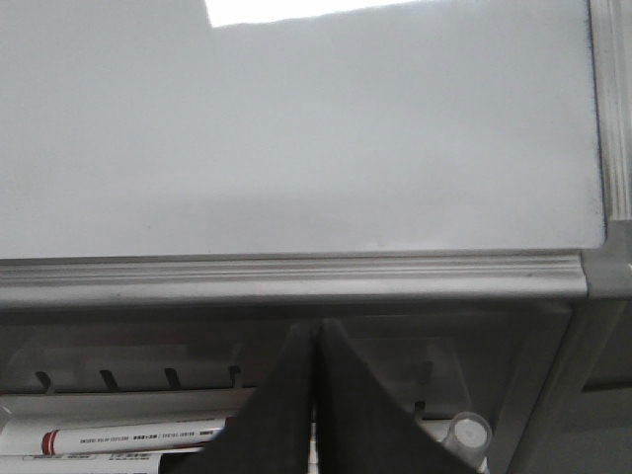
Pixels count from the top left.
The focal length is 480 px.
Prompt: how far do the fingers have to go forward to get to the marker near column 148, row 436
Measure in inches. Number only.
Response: 5.3

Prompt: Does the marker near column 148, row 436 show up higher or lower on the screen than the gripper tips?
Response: lower

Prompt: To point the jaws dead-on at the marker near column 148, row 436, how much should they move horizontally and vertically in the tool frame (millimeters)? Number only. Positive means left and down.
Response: 103, 153

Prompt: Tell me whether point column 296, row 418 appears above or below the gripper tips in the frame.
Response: below

